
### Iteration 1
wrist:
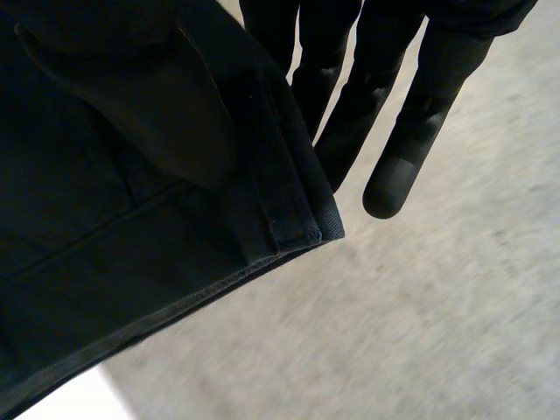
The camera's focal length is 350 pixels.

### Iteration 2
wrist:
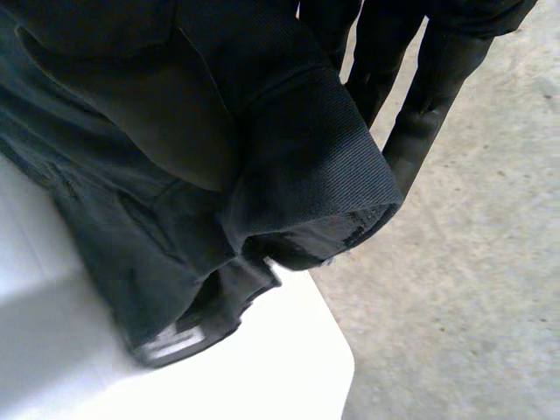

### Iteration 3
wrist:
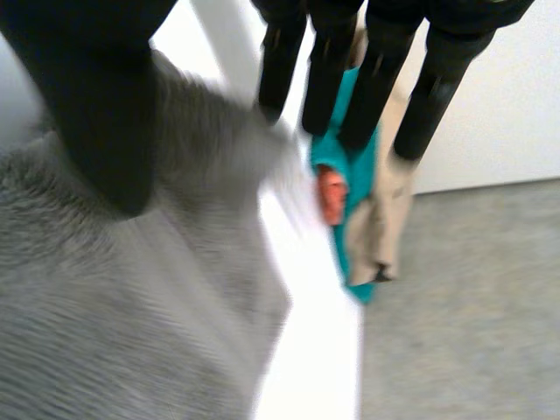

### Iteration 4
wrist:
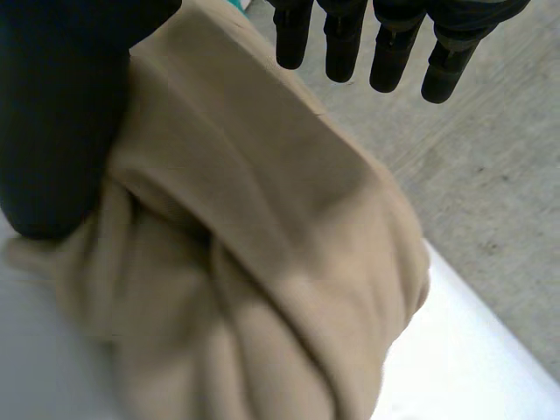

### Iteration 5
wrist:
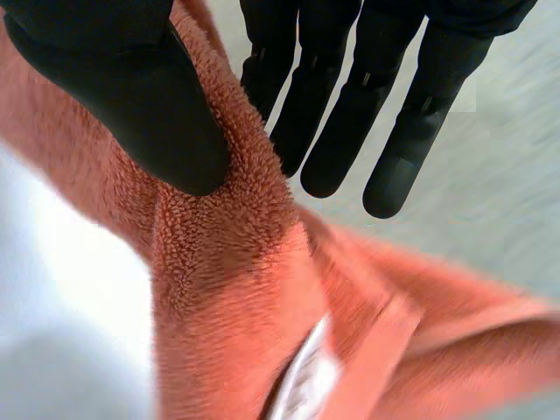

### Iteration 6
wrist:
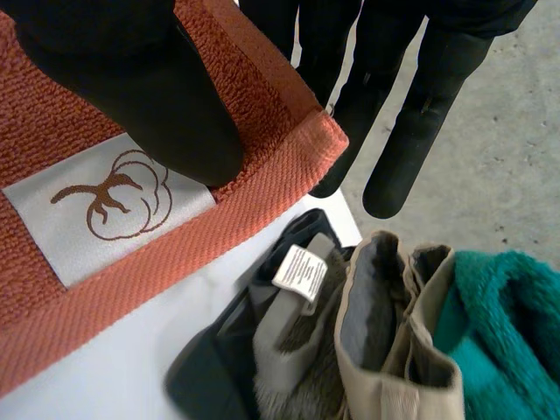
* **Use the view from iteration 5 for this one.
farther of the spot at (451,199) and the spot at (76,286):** the spot at (451,199)
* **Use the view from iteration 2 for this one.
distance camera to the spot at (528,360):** 26.4 in
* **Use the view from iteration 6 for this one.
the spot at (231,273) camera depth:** 10.5 in
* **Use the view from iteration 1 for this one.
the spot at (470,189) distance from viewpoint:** 29.6 in
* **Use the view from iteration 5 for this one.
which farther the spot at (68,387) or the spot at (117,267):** the spot at (117,267)
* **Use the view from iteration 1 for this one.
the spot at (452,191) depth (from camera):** 29.6 in
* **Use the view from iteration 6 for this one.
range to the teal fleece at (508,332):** 6.1 in
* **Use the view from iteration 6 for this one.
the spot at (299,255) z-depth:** 10.0 in
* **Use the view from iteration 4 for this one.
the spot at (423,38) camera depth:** 25.9 in
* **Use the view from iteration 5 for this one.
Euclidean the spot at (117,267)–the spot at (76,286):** 3.3 in
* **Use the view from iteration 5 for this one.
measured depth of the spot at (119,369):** 14.3 in
